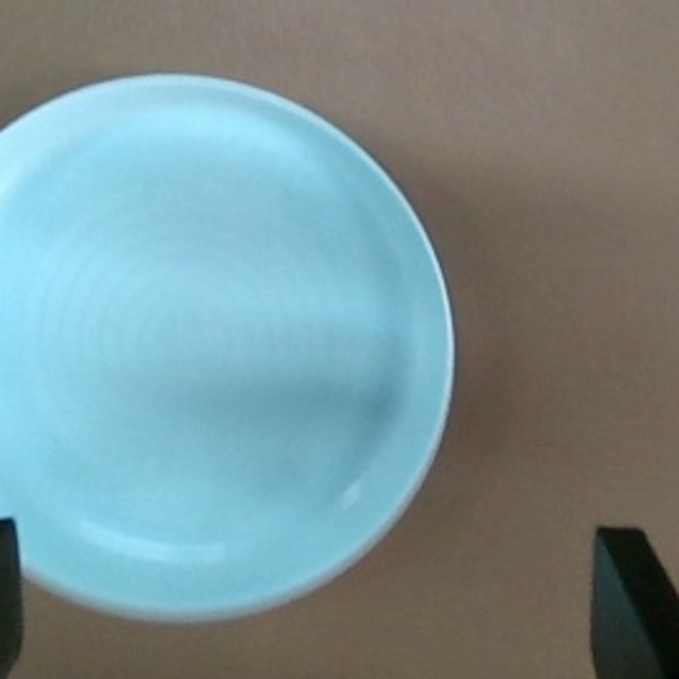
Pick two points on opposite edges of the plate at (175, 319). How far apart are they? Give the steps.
Real size ≈ 19.0 cm
Edges: (175, 76), (175, 617)
Apparent size = 617 − 76 = 541 px
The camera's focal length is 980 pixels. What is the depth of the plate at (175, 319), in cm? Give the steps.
Depth = focal length × real size / apparent size = 980 × 19.0 / 541 = 34.4 cm
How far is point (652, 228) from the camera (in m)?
0.344
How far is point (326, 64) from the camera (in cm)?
33.4
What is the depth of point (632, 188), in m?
0.342
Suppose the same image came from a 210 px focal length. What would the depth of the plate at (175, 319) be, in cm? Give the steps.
Depth = focal length × real size / apparent size = 210 × 19.0 / 541 = 7.4 cm
